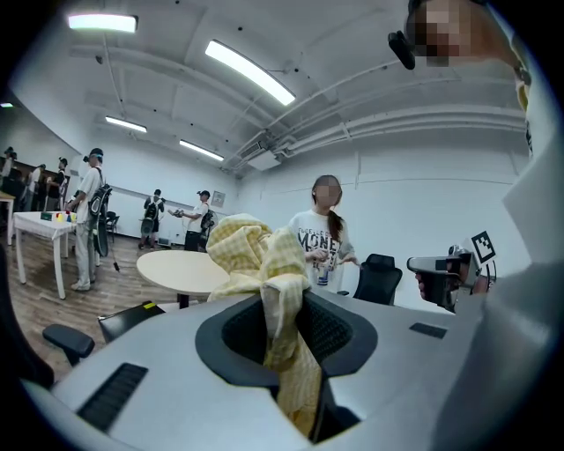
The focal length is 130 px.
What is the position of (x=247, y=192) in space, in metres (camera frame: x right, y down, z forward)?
(-1.601, -1.335, 5.628)

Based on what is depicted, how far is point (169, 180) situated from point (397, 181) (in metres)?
6.893

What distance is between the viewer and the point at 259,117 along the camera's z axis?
111.76 inches

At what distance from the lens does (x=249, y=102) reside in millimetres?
2329

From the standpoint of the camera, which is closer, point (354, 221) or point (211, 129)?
point (354, 221)

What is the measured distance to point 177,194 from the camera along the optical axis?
4.518 metres

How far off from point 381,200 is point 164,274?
276.6cm

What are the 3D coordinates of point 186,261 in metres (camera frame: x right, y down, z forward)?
(-1.023, 0.404, 1.189)

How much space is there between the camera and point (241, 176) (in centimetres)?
645.9

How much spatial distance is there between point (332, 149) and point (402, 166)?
1605 mm

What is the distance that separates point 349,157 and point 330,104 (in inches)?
51.23

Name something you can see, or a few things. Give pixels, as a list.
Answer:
- white wall (423, 202)
- yellow cloth (264, 264)
- ceiling strip lights (249, 72)

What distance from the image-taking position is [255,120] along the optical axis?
2801 mm

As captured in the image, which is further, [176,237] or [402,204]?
[176,237]

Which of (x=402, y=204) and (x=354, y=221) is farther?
(x=354, y=221)

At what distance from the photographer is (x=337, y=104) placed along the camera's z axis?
1908mm

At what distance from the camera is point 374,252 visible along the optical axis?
1.739 metres

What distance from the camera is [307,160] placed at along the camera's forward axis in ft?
10.860
